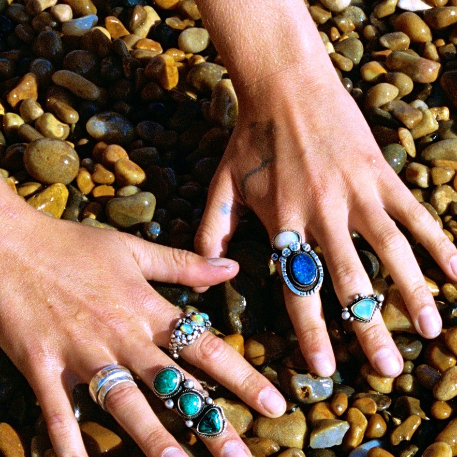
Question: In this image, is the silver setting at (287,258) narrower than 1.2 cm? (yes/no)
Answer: No

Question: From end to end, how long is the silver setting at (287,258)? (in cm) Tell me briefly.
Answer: The object referred to as the silver setting at (287,258) is roughly 4.7 cm long.

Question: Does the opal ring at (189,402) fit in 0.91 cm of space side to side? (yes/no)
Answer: No

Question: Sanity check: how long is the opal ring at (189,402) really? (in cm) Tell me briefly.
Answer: The true length of the opal ring at (189,402), not its pixel size, is 5.2 cm.

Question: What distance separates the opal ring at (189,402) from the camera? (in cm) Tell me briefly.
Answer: The distance between the lens and the opal ring at (189,402) is 67.1 cm.

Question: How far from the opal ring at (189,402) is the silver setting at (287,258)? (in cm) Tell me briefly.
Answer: Straight-line distance, the silver setting at (287,258) to the opal ring at (189,402): 12.0 cm.

